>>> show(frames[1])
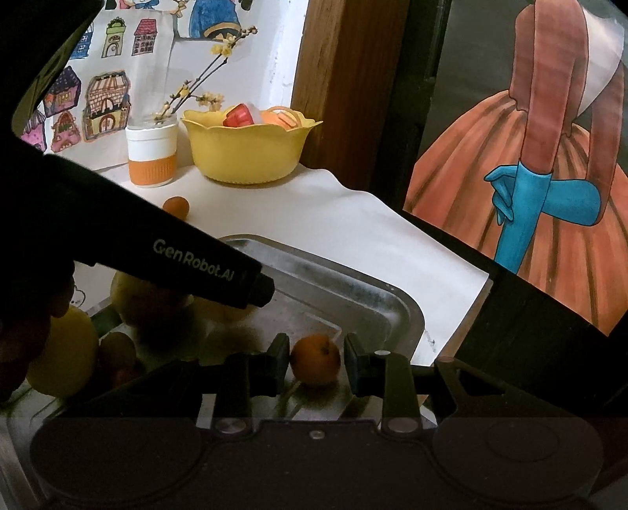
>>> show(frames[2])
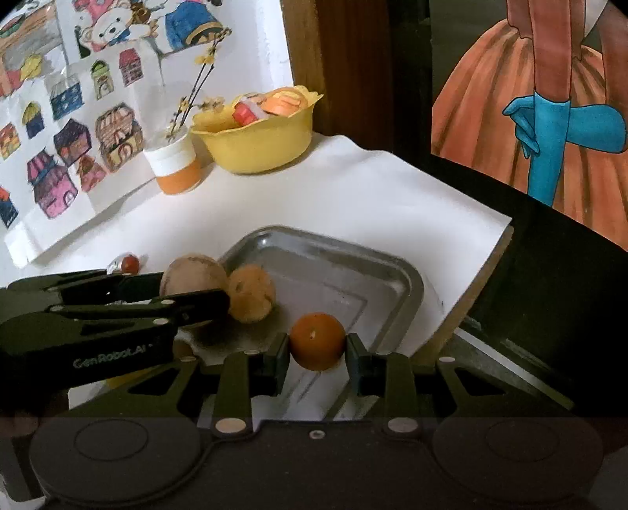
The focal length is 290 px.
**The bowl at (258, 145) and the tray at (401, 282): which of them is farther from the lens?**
bowl

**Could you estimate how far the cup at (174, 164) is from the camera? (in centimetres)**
39.5

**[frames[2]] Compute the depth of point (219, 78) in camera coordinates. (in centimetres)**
42.8

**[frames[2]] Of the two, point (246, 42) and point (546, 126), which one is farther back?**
point (246, 42)

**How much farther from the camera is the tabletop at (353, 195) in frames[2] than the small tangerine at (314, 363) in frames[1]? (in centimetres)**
23.4

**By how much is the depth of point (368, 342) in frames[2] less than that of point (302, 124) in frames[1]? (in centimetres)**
22.4

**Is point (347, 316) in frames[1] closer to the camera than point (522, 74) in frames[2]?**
Yes

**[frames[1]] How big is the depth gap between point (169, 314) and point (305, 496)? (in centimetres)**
14.0

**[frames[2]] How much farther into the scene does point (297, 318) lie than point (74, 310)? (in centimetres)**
14.3

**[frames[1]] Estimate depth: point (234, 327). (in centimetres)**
19.8

